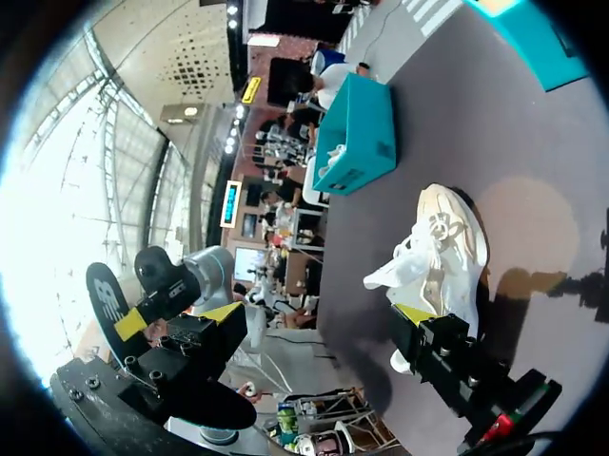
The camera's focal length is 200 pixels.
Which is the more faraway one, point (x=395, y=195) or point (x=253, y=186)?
point (x=253, y=186)
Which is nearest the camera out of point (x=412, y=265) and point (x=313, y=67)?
point (x=412, y=265)
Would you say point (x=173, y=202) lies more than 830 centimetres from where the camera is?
No
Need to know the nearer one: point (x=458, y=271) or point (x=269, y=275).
point (x=458, y=271)
